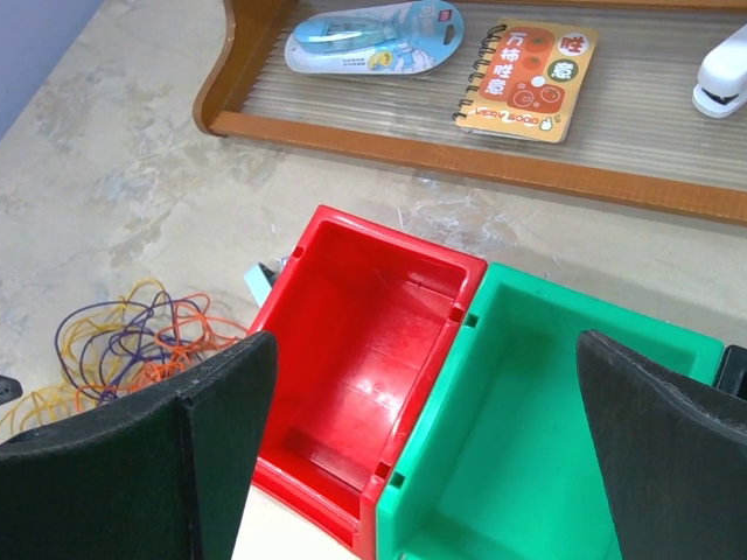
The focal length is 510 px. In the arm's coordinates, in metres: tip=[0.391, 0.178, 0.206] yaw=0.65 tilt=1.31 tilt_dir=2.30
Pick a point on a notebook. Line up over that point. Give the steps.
Notebook: at (536, 53)
Going straight down, the gripper lands at: (515, 428)
Gap right in the picture ~ 0.040 m
Gap up in the picture ~ 0.267 m
Picture right, in the arm's axes = (cos(yaw), sin(yaw)) = (cos(0.65), sin(0.65)) = (0.796, 0.605)
Picture up, in the arm's axes = (-sin(yaw), cos(yaw)) = (-0.605, 0.796)
Move = gap right * picture right + gap up * picture up = 0.040 * (0.796, 0.605) + 0.267 * (-0.605, 0.796) = (-0.130, 0.237) m
New position = tip + move = (0.391, 0.178) + (-0.130, 0.237) = (0.261, 0.415) m
Distance to move = sqrt((-0.130)**2 + 0.237**2) = 0.270 m
Already lined up (within 0.02 m)? 0.270 >= 0.02, so no
